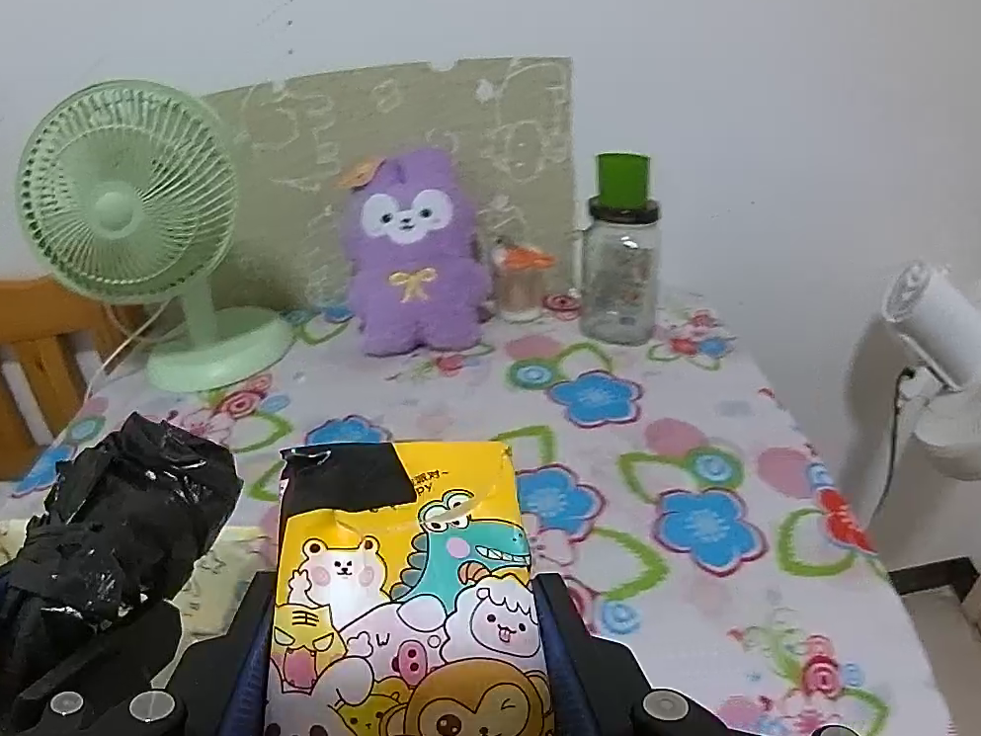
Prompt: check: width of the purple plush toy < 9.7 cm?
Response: nope

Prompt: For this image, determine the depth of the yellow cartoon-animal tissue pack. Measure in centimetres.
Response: 9.2 cm

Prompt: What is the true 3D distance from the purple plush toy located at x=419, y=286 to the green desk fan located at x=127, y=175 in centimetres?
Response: 29.2 cm

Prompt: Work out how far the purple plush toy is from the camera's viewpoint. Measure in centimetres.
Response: 57.8 cm

